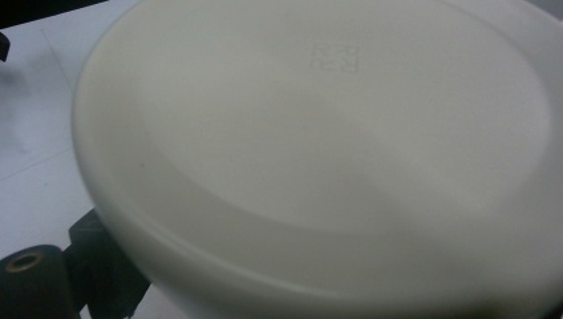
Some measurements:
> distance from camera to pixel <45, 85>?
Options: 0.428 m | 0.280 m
0.280 m
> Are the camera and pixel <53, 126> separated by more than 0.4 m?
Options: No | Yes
No
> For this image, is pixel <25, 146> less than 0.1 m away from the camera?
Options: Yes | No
No
